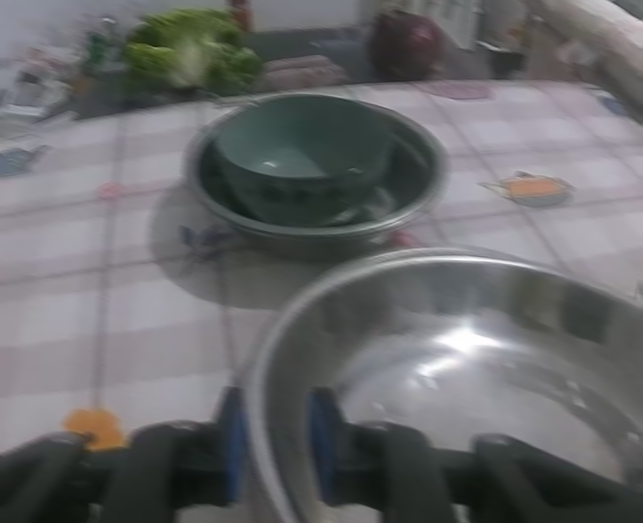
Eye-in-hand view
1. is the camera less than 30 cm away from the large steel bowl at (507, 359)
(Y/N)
Y
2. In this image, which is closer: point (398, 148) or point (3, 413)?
point (3, 413)
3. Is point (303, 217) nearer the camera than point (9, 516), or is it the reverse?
point (9, 516)
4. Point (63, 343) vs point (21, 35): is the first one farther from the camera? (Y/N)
N
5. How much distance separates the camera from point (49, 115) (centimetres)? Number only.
152.9
